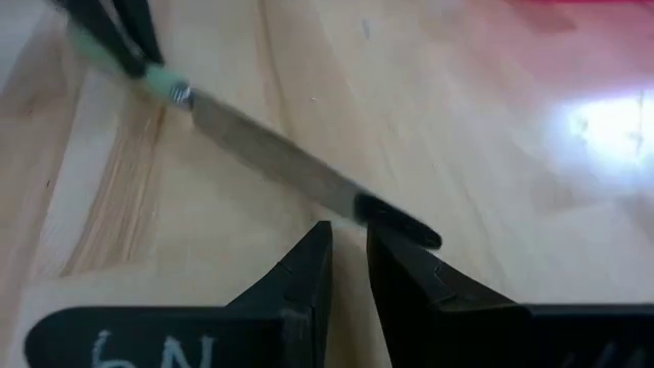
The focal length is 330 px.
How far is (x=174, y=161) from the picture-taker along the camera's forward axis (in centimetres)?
14.0

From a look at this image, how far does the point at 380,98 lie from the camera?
0.156 metres

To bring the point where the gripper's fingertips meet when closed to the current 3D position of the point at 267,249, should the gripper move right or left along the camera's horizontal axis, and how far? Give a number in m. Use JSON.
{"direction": "left", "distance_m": 0.030}

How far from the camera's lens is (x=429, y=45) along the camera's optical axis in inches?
6.99

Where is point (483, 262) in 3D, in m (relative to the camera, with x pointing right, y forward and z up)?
(0.053, 0.109, -0.026)

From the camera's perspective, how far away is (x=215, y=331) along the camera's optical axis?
0.033 meters

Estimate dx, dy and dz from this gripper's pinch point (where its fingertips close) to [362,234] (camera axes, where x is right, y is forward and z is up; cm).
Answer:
(0.3, 0.8, 0.0)

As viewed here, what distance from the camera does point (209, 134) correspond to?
0.148 m

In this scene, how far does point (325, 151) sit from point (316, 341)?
0.292ft

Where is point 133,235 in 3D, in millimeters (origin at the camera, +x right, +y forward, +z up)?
(-70, 121, -19)

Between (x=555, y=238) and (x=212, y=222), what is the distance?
12.1 cm

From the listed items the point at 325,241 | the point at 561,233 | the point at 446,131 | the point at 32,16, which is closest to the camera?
the point at 325,241

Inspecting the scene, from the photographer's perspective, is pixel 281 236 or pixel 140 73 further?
pixel 140 73

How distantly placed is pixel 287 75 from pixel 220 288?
0.109 meters

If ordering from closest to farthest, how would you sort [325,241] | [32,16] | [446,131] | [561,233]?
1. [325,241]
2. [561,233]
3. [446,131]
4. [32,16]

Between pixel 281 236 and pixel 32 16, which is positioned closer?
pixel 281 236

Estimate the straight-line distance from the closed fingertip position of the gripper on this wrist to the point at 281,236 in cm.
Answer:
2.7

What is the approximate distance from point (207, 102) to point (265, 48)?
5.4cm

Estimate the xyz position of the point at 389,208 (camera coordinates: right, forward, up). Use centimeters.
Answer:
(2.4, 11.8, -0.9)

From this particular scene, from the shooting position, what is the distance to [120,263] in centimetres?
11.5

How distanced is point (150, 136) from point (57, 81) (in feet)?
0.252

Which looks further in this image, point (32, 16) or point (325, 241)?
point (32, 16)

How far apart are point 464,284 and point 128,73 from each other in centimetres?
15.9

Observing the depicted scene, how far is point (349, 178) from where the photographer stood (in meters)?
0.131

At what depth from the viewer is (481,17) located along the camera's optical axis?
0.190m

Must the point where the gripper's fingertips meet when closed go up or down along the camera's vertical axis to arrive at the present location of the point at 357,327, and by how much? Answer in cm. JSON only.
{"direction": "down", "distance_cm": 2.5}

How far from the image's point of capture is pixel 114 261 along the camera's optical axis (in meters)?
0.115
